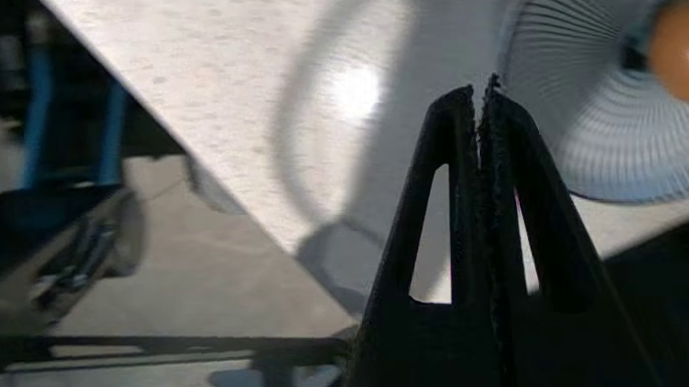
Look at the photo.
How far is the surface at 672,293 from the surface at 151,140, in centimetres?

96.2

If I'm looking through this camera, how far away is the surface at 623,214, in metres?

0.429

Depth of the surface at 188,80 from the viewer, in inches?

14.1

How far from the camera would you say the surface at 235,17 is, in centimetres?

33.6

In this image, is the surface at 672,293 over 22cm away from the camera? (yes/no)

yes

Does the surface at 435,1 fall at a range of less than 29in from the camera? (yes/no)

yes

